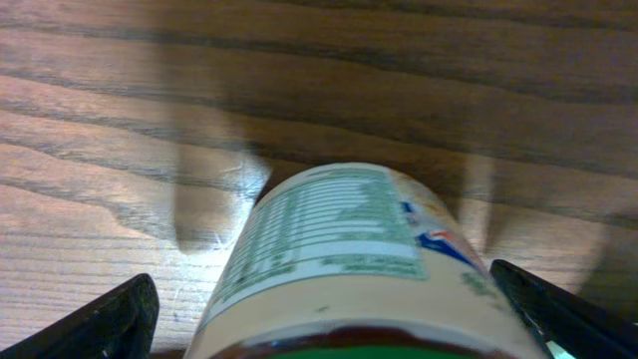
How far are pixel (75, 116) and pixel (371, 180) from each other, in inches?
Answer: 3.4 in
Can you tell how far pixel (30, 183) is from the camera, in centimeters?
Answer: Its depth is about 10.3 cm.
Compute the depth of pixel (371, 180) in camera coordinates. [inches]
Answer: Estimated at 3.3 in.
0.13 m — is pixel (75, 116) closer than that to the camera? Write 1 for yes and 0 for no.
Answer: 1
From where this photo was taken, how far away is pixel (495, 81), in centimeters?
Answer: I'd say 8.3 cm.
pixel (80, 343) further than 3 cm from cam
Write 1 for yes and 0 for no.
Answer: 1
